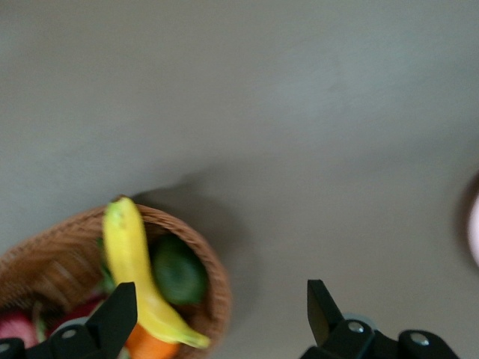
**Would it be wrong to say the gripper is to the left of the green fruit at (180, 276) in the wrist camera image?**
yes

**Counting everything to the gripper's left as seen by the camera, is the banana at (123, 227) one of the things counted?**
yes

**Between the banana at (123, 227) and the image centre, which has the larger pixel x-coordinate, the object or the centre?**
the centre

